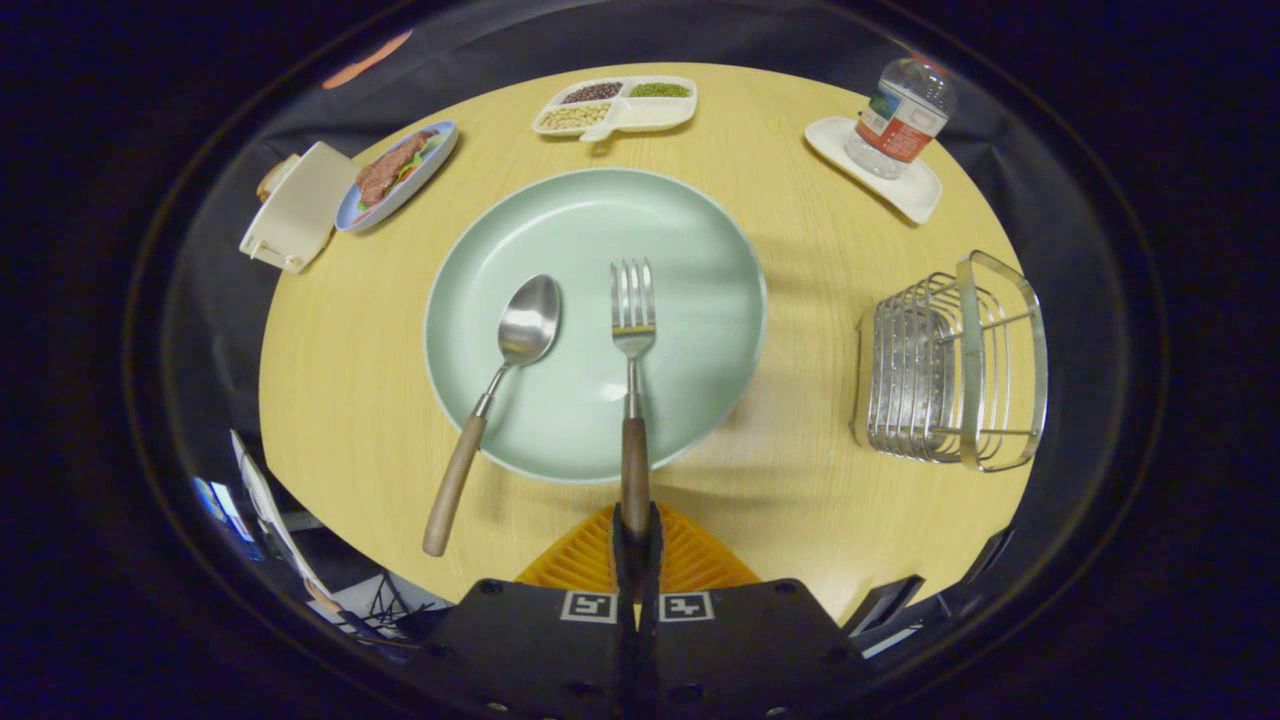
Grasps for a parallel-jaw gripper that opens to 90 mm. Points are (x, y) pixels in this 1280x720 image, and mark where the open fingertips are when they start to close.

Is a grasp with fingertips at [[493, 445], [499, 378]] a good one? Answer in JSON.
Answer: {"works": false, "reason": "too_narrow"}

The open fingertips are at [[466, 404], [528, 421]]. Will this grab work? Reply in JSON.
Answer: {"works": true}

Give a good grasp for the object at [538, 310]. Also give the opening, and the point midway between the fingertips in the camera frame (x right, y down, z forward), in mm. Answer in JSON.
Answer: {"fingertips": [[465, 400], [533, 439]], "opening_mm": 54, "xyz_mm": [-88, 35, 170]}

